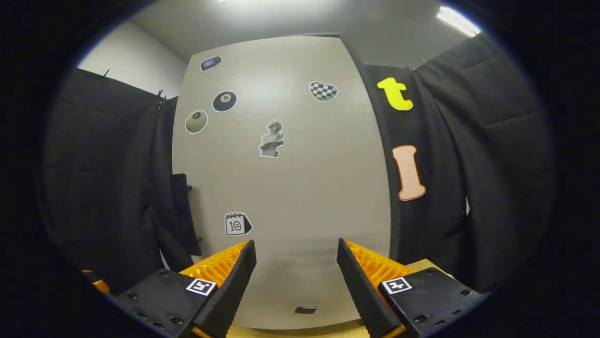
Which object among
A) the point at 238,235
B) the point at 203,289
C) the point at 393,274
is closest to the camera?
the point at 203,289

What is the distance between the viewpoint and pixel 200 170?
0.215m

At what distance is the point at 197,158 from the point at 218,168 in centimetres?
4.0

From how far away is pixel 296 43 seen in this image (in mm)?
257

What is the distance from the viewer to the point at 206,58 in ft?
0.791

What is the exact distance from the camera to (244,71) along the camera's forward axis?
0.240m

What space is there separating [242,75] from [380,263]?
0.331 m

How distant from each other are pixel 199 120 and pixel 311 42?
0.278 meters

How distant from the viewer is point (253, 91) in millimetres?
236

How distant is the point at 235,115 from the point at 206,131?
5.2 cm

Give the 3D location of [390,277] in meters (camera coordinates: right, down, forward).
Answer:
(0.057, 0.075, 0.074)

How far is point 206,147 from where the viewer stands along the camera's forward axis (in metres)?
0.220

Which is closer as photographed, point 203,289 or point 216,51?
point 203,289

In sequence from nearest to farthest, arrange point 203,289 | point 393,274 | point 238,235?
point 203,289
point 393,274
point 238,235

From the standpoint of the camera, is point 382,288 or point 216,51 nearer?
point 382,288

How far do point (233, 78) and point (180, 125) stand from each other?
0.126m

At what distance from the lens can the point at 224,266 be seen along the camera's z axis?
9.1cm

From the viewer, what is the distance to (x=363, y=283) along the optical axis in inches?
2.88

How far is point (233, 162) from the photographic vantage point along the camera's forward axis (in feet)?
0.722

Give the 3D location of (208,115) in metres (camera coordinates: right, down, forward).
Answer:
(-0.141, -0.095, 0.224)

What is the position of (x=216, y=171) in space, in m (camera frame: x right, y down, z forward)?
(-0.116, 0.003, 0.217)

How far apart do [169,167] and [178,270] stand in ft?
0.676

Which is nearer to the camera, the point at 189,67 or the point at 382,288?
the point at 382,288
